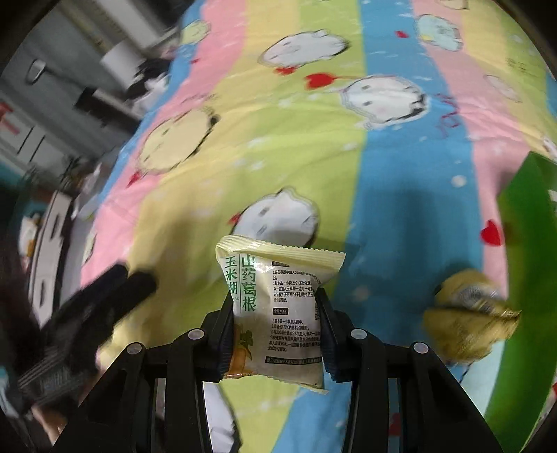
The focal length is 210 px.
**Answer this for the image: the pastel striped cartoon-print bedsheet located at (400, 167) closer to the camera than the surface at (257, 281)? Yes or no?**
no

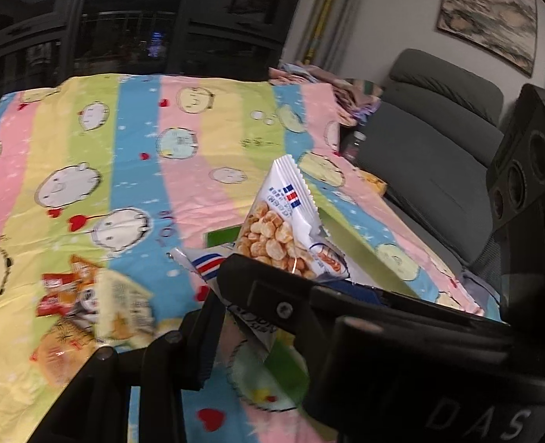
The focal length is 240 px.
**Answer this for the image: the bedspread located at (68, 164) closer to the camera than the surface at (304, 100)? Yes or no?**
yes

